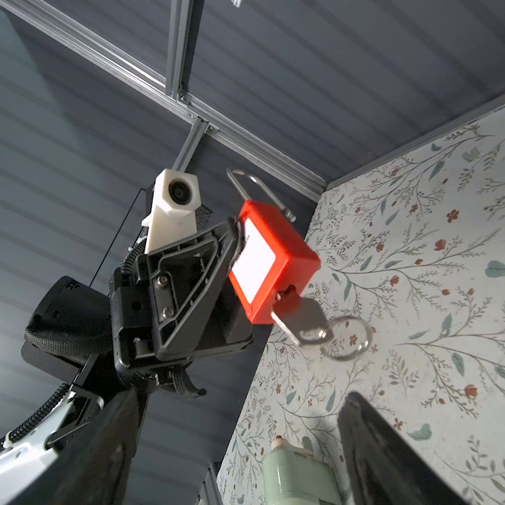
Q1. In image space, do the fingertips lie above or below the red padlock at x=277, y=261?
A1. below

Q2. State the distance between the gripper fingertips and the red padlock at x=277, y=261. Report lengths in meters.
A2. 0.054

